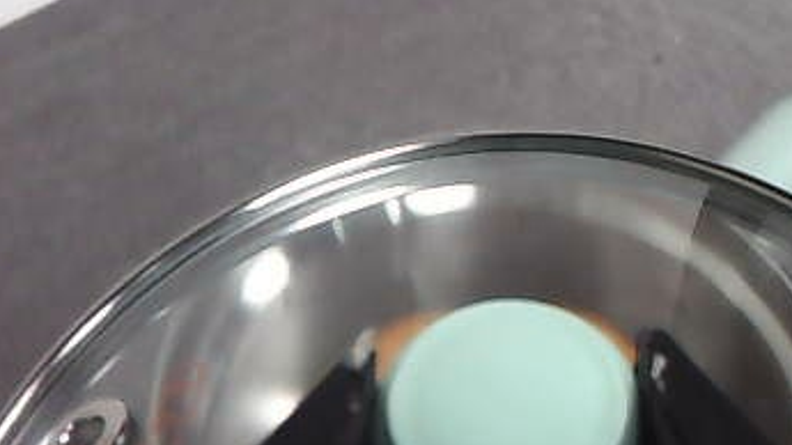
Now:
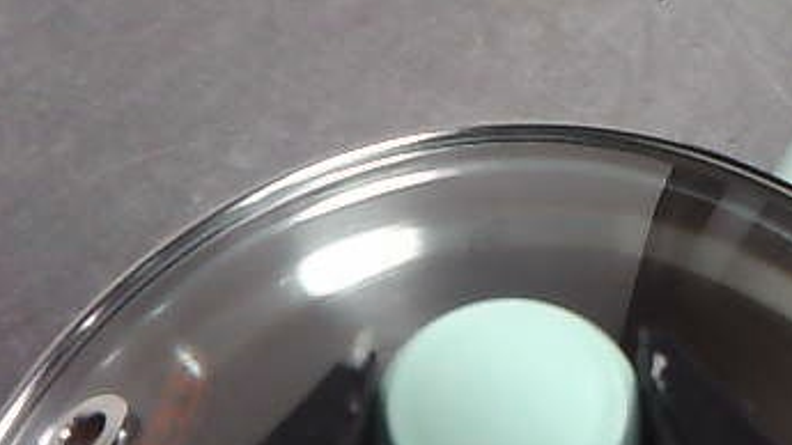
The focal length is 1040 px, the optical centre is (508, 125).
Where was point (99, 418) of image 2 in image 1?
moved
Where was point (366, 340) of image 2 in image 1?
moved
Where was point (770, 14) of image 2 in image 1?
[742, 84]
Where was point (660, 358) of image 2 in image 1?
on the gripper
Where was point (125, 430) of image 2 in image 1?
moved
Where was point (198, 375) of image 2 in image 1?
moved
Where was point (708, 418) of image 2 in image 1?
on the gripper
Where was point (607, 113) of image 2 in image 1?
hidden
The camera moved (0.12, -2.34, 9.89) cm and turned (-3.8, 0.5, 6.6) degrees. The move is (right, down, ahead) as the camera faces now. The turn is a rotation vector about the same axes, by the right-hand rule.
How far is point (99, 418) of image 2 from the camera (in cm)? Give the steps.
In image 1: it moved, so can't triangulate
Depth ≈ 16.2 cm
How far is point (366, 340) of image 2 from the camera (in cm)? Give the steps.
In image 1: it moved, so can't triangulate
Depth ≈ 18.1 cm
